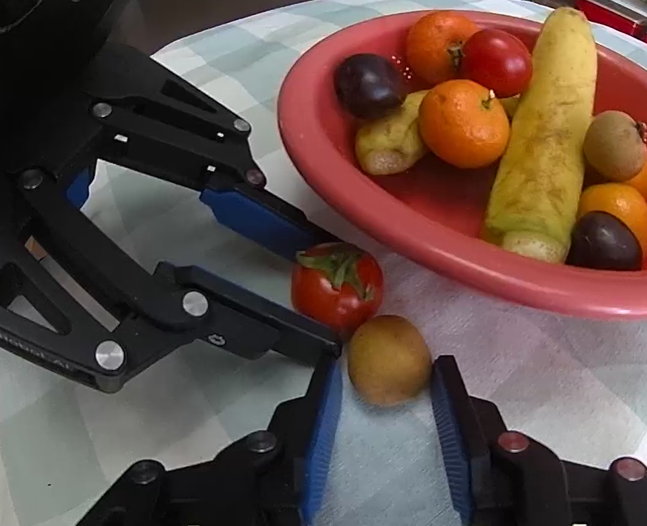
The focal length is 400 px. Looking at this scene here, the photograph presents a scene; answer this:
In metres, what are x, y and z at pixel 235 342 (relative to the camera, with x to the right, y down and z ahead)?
(-0.026, 0.022, 0.110)

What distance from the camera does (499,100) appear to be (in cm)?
15.3

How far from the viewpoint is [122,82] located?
0.12 meters

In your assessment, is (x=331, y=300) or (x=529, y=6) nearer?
(x=331, y=300)

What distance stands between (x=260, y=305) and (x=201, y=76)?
248mm

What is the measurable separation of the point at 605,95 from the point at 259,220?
186 millimetres

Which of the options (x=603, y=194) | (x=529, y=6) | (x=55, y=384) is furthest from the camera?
(x=529, y=6)

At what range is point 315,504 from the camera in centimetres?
7.1

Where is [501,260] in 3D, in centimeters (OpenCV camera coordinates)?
(3.7, -0.1, 7.8)

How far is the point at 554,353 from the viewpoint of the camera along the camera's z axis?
11.9 cm

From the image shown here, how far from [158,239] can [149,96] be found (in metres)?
0.07

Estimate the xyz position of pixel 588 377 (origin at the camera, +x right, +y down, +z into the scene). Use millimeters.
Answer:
(90, 40, 111)

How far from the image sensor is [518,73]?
139mm

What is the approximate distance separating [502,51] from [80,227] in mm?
166

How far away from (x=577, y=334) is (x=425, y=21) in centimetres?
16.1

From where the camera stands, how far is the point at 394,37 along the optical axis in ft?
0.59

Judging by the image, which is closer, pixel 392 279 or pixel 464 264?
pixel 464 264

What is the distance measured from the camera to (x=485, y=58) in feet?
0.46

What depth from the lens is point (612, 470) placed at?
2.16 inches

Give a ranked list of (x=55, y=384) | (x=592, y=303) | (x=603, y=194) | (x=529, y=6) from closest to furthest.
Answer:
(x=592, y=303) < (x=603, y=194) < (x=55, y=384) < (x=529, y=6)

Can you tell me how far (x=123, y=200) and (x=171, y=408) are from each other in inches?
5.00

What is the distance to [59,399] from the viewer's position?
0.14 meters

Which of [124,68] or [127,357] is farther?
[124,68]
